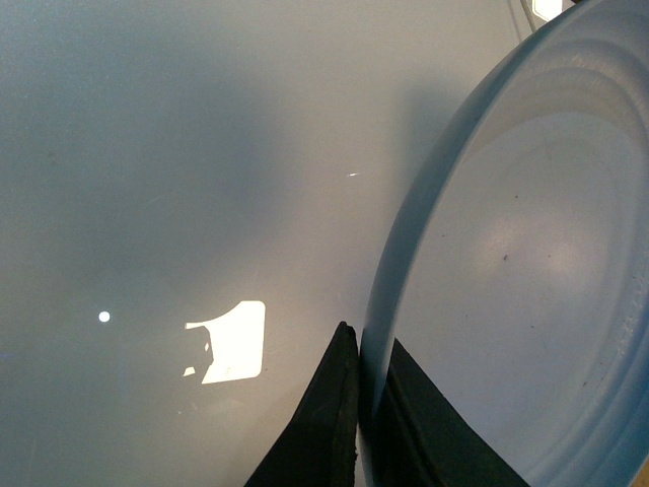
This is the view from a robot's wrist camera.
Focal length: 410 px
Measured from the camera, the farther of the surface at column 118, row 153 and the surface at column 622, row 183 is the surface at column 118, row 153.
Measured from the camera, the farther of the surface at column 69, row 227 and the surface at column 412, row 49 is the surface at column 412, row 49.
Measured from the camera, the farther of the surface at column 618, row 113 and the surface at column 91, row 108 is the surface at column 91, row 108.
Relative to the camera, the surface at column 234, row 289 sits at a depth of 33.7 cm.
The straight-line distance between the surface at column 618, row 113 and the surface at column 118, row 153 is 29.5 cm.
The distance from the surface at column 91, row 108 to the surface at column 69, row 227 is 8.6 cm.
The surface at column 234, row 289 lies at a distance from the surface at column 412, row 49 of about 32.0 cm.
